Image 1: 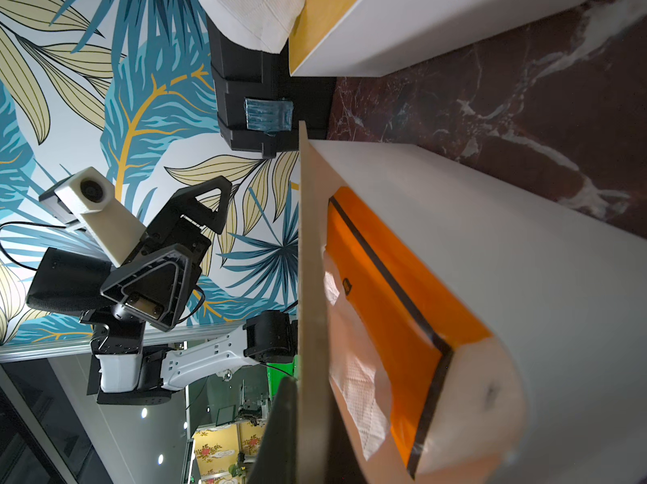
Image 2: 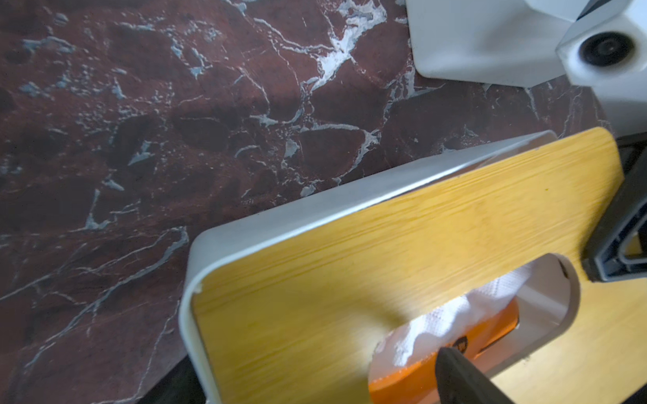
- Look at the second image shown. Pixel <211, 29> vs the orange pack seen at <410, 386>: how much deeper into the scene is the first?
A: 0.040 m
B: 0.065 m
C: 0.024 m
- B
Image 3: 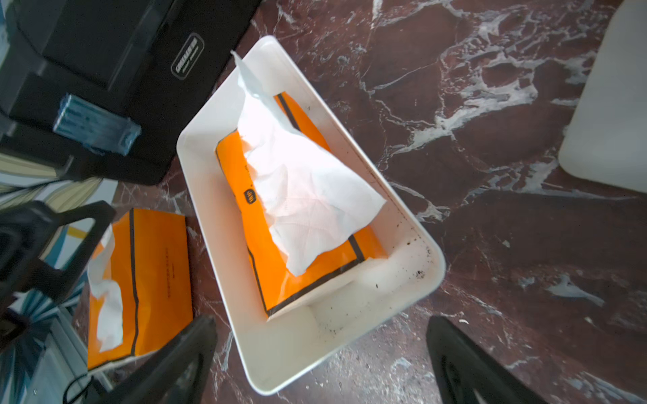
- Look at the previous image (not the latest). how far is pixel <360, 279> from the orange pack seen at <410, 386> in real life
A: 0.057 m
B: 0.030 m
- A
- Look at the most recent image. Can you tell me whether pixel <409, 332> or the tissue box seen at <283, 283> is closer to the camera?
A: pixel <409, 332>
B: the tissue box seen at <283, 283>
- B
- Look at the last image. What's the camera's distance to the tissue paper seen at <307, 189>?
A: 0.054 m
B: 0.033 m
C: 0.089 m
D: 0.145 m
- D
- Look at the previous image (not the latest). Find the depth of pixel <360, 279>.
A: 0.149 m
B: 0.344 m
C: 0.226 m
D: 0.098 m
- D
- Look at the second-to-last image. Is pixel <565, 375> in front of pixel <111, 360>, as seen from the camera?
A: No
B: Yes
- B
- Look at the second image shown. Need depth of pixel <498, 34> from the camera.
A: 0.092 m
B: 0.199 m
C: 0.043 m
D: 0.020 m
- B
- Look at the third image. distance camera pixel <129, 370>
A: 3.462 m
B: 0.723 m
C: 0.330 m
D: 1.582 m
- C
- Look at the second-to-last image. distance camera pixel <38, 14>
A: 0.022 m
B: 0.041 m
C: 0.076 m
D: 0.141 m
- D
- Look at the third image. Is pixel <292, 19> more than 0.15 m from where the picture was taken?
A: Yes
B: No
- A
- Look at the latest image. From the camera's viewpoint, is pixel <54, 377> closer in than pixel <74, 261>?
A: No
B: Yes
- A
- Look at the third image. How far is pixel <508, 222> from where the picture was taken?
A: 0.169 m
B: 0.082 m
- A
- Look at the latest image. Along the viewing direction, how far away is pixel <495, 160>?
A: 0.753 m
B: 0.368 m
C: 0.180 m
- C
